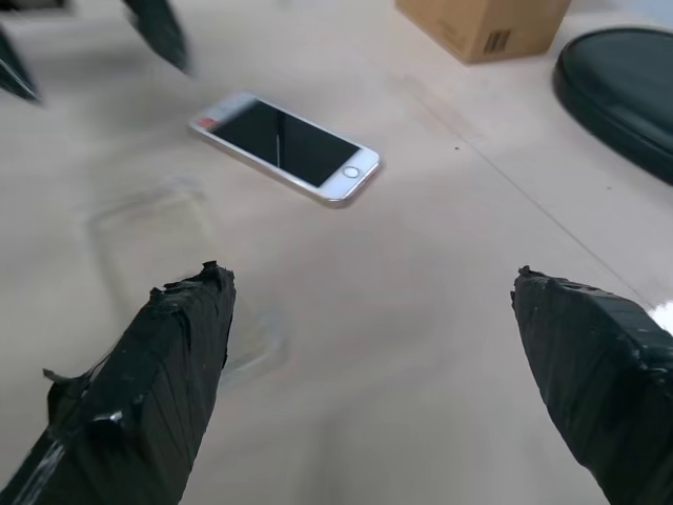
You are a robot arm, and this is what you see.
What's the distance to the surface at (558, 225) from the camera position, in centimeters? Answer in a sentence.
The camera is separated from the surface at (558, 225) by 23.9 centimeters.
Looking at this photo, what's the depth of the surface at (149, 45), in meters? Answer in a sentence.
From the lens, the surface at (149, 45) is about 0.216 meters away.
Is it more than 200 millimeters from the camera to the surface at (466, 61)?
yes
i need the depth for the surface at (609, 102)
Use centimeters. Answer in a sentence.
The distance between the lens and the surface at (609, 102) is 29.4 centimeters.
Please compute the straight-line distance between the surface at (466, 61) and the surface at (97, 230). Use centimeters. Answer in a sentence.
The direct distance between the surface at (466, 61) and the surface at (97, 230) works out to 31.8 centimeters.
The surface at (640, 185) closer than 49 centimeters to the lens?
yes
